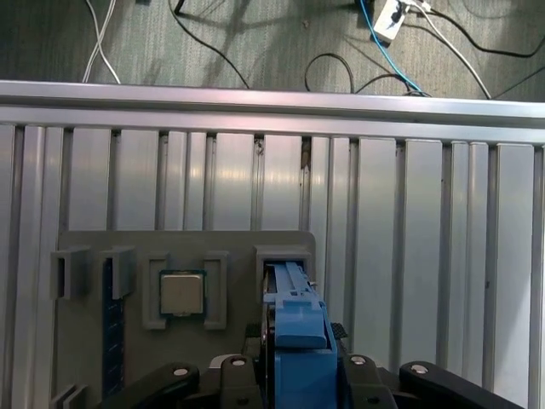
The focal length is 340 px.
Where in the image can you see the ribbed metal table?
(409, 239)

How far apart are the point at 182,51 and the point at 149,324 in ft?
3.56

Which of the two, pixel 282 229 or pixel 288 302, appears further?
pixel 282 229

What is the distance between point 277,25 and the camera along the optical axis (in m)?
1.13

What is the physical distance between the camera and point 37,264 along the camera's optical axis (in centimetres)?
27.8

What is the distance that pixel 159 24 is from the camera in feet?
3.70

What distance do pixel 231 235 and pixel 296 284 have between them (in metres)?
0.11

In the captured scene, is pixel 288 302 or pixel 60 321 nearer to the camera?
pixel 288 302

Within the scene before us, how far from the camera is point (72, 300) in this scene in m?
0.27

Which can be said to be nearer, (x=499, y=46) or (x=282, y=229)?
(x=282, y=229)

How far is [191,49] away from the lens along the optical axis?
112.9 cm

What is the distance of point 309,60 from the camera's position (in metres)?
1.14

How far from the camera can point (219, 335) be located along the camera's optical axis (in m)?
0.27

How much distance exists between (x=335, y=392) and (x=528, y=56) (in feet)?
4.86

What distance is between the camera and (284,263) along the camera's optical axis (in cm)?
23.5

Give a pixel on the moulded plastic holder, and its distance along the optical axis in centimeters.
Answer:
(229,248), 26.9 centimeters

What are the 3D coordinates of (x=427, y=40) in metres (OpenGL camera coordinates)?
(0.537, 0.575, -1.147)

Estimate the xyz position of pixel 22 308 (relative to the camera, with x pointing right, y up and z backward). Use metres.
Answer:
(-0.205, -0.082, -0.276)

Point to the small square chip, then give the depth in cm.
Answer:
(182, 291), 25.7 cm

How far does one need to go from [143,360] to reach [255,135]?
20.3 cm
